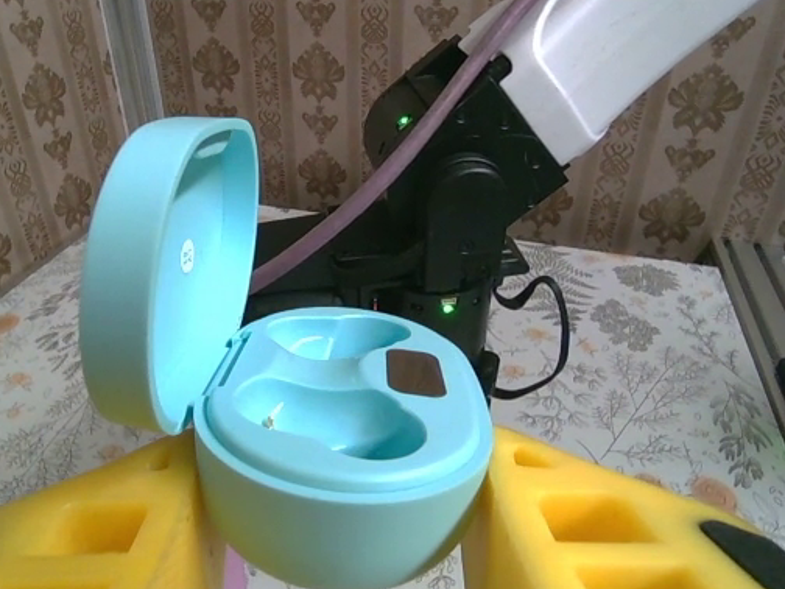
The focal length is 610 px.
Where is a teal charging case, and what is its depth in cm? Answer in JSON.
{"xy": [340, 421], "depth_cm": 8.3}
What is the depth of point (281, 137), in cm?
80.6
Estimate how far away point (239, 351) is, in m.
0.096
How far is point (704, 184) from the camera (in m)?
0.654
